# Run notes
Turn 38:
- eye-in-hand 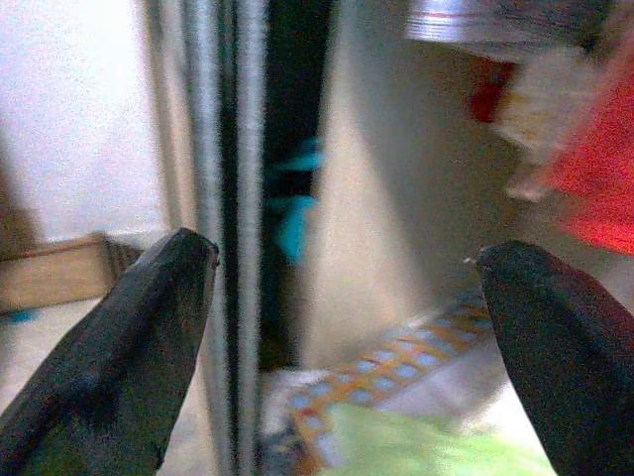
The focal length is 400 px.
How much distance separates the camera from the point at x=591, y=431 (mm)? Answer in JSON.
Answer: {"result_mm": 65}
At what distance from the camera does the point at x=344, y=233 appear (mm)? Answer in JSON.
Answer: {"result_mm": 523}
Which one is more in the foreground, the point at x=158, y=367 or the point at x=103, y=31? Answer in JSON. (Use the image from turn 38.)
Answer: {"result": "point at x=158, y=367"}
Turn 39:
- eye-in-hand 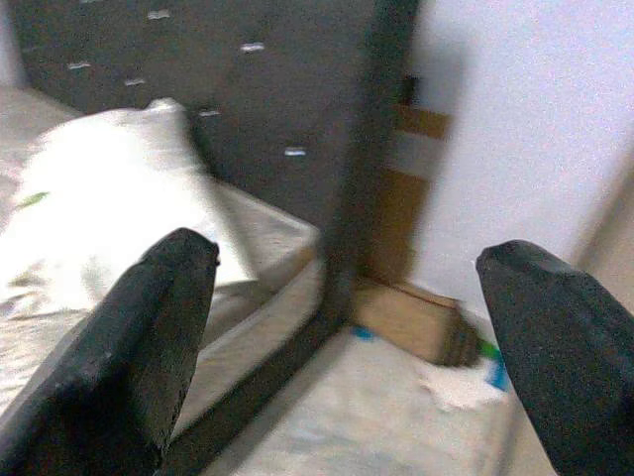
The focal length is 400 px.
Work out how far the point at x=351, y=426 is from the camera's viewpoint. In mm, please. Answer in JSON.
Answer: {"result_mm": 931}
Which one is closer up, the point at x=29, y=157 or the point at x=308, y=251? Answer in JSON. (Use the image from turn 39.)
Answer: {"result": "point at x=308, y=251"}
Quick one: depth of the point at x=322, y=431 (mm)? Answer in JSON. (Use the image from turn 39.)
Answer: {"result_mm": 912}
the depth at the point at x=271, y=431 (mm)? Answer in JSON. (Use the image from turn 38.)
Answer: {"result_mm": 615}
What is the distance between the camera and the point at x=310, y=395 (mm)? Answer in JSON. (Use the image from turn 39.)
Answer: {"result_mm": 982}
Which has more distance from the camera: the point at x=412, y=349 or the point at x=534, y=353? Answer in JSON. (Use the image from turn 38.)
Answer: {"result": "point at x=412, y=349"}
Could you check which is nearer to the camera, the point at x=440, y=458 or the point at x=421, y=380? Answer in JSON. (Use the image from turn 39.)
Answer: {"result": "point at x=440, y=458"}
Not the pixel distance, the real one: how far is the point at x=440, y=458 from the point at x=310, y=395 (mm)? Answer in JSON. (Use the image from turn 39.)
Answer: {"result_mm": 323}
